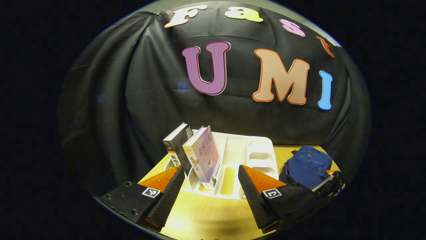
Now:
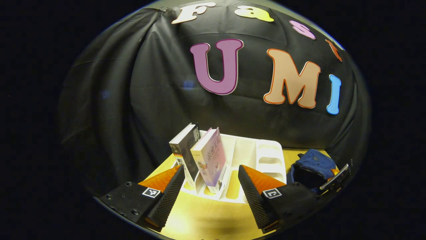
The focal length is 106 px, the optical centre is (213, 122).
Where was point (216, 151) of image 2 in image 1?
[208, 147]
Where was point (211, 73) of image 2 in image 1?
[202, 75]
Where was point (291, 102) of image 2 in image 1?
[280, 99]
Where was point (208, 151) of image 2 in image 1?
[199, 147]
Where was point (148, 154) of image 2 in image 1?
[144, 155]
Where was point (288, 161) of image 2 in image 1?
[282, 158]
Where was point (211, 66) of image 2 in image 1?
[202, 68]
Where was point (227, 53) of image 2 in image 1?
[216, 55]
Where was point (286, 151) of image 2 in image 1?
[279, 148]
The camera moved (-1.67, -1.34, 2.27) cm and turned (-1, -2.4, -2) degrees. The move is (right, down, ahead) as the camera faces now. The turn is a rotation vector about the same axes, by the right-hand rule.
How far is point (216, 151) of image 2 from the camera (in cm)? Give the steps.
Same point in image 1: (208, 147)
Lens distortion: too large to triangulate
Estimated depth ~ 33.6 cm
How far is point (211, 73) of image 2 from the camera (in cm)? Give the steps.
Same point in image 1: (202, 75)
Lens distortion: too large to triangulate
Estimated depth ~ 45.7 cm
